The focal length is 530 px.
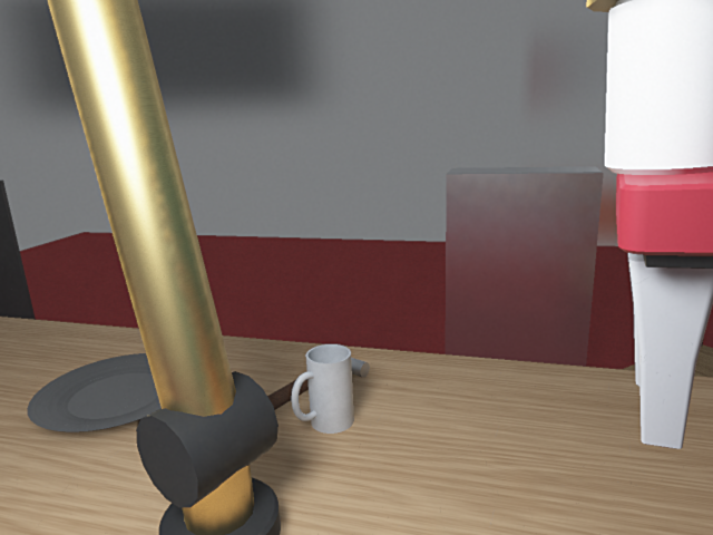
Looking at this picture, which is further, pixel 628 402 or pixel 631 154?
pixel 628 402

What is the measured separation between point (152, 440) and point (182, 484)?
5.2 centimetres

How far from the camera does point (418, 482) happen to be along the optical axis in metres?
0.66

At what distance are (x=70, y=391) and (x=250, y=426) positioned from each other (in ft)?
1.76

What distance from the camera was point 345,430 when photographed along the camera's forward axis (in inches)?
30.48

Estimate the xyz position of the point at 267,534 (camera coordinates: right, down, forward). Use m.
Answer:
(-0.092, 0.278, 0.552)

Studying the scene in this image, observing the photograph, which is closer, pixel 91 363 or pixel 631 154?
pixel 631 154

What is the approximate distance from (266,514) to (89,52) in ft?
1.58

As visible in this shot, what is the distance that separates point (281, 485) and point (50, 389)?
49.1 cm

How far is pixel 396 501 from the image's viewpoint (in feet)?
2.07

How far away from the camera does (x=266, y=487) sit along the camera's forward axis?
612mm

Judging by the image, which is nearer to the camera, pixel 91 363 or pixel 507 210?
pixel 91 363

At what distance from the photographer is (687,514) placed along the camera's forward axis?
59.2 centimetres

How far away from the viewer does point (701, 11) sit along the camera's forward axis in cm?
20.6

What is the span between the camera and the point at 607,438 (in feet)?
2.40

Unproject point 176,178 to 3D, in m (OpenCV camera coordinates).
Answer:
(-0.169, -0.083, 0.497)

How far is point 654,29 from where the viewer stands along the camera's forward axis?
216mm
